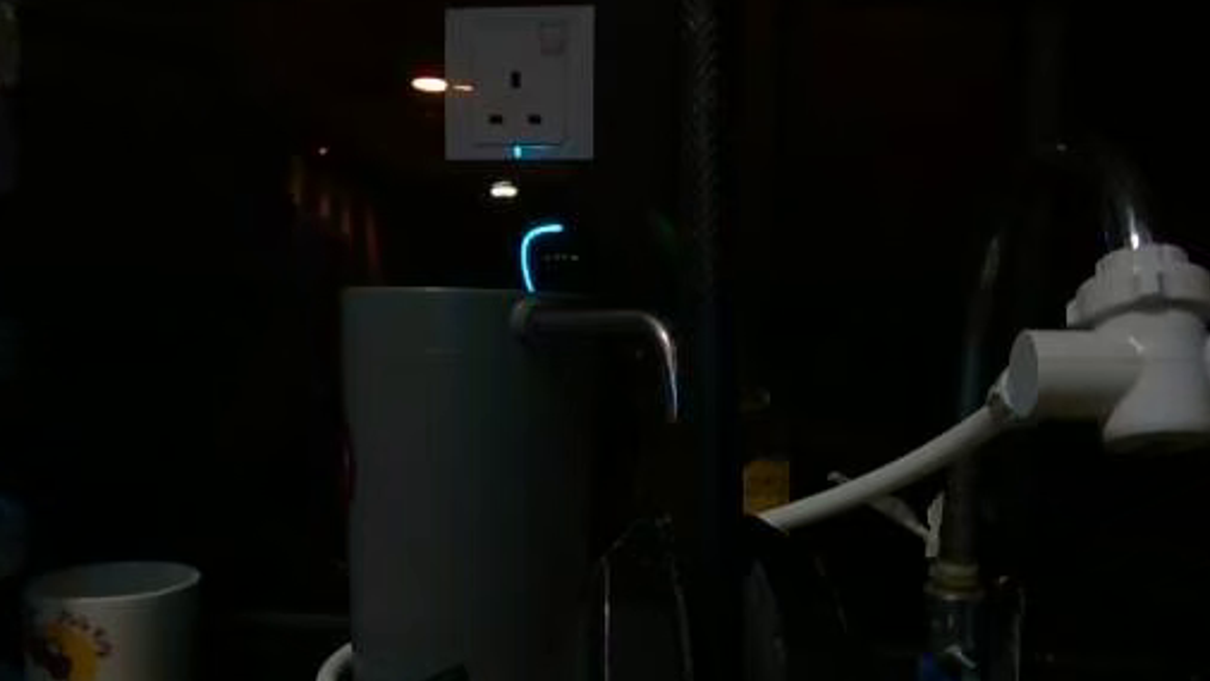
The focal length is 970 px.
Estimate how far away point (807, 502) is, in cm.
39.0
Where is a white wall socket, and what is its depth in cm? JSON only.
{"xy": [517, 63], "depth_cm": 50.9}
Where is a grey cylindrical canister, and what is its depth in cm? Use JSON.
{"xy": [465, 412], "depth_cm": 41.6}
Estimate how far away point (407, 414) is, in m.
0.420
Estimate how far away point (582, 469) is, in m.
0.451
